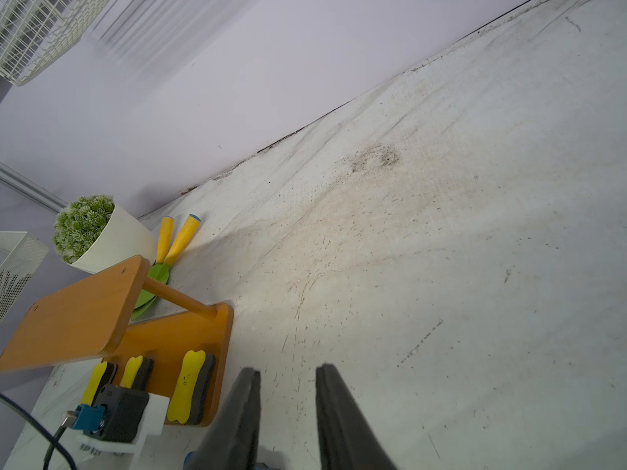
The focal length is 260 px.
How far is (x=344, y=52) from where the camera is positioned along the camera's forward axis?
1.401 feet

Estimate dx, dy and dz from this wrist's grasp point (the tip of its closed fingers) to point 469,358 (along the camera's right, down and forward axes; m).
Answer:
(0.130, 0.041, 0.127)

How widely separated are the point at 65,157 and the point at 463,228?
31.54 inches

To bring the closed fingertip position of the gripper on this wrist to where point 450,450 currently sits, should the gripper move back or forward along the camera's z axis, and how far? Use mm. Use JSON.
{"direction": "forward", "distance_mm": 105}

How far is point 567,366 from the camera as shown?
199 millimetres

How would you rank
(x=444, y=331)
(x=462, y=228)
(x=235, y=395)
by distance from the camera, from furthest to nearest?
(x=462, y=228), (x=444, y=331), (x=235, y=395)

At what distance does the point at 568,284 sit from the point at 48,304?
1.905 ft

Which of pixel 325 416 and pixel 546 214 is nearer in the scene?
pixel 325 416

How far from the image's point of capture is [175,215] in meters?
0.611

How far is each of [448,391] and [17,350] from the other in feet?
1.640

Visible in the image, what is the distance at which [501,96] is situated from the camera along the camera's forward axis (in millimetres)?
338

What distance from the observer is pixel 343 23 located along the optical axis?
398mm

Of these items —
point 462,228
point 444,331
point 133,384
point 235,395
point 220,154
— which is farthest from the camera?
point 220,154

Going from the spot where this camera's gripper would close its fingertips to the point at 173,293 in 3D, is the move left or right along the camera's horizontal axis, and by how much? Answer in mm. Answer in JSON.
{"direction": "left", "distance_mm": 163}

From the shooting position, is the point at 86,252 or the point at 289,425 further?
the point at 86,252

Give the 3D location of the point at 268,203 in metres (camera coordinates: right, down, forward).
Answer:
(-0.081, -0.051, 0.453)

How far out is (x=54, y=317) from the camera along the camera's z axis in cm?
30.4

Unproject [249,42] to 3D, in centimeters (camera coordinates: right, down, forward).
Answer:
(-10.4, -28.7, 40.7)

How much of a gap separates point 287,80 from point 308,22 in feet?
0.282

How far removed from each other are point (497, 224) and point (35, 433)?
794 mm

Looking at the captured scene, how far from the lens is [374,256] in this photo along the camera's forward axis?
0.306 m

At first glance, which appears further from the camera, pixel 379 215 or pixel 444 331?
pixel 379 215

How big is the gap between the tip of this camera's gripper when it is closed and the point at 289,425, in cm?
20.2

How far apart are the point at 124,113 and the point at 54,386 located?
0.538 m

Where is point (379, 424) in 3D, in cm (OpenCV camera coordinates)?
(5.3, 14.5, 22.6)

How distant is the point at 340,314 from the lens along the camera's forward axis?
290 mm

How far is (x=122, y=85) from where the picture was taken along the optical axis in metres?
0.445
